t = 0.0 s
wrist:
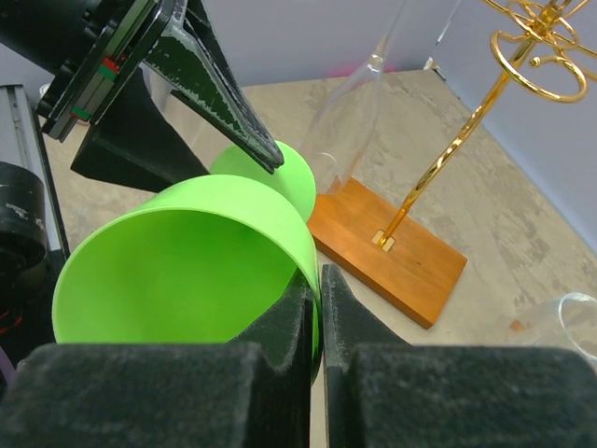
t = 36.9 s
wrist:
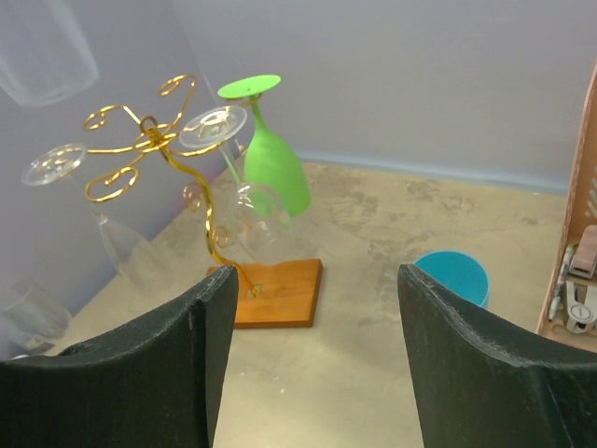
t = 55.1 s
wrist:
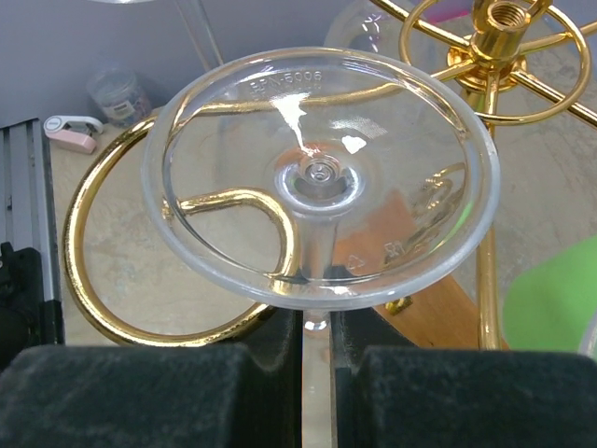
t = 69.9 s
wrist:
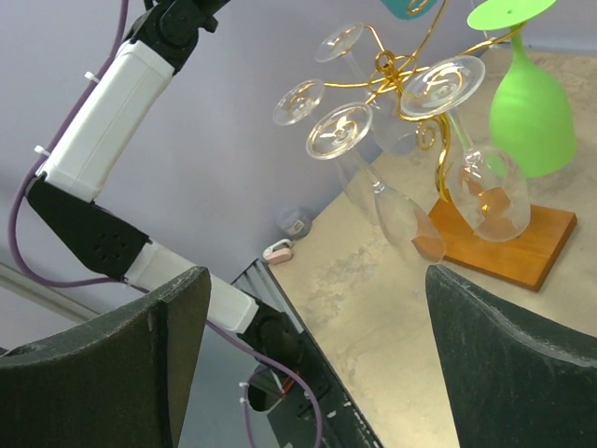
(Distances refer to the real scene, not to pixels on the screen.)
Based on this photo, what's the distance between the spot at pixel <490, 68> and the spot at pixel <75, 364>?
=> ~96.2 cm
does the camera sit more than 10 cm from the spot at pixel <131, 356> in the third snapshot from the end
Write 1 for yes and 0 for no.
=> 0
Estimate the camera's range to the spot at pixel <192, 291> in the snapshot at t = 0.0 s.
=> The depth is 16.7 cm.
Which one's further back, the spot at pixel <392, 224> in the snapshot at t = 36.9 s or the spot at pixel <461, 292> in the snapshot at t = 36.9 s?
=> The spot at pixel <392, 224> in the snapshot at t = 36.9 s, it's more distant.
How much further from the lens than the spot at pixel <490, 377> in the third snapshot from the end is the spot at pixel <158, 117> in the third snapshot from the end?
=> The spot at pixel <158, 117> in the third snapshot from the end sits 83.5 cm further back.
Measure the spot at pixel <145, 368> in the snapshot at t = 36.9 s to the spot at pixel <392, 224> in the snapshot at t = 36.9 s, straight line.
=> Looks like 66.3 cm.
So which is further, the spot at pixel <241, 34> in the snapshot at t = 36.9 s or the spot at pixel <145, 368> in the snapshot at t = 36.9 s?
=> The spot at pixel <241, 34> in the snapshot at t = 36.9 s sits farther back.
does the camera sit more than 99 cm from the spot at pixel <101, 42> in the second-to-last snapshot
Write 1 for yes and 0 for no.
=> 0
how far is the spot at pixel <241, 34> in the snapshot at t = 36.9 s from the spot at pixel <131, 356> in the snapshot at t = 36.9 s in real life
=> About 86.9 cm.
